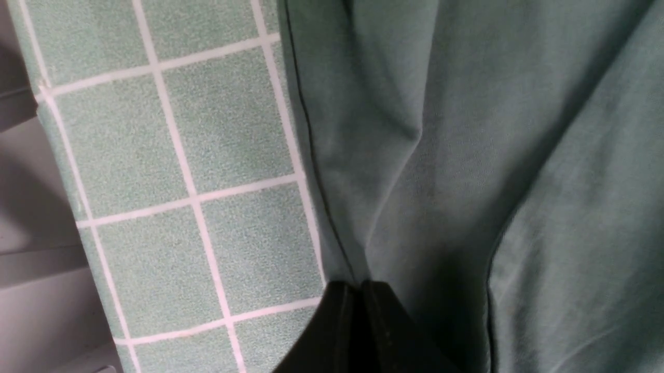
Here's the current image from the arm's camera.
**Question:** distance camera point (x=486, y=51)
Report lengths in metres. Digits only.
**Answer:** 0.156

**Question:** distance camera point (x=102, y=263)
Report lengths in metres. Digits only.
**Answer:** 0.178

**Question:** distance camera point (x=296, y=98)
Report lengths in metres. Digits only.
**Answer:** 0.164

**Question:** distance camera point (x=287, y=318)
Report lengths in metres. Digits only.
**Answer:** 0.180

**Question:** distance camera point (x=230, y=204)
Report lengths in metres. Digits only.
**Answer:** 0.173

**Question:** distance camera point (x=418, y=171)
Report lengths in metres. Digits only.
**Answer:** 0.165

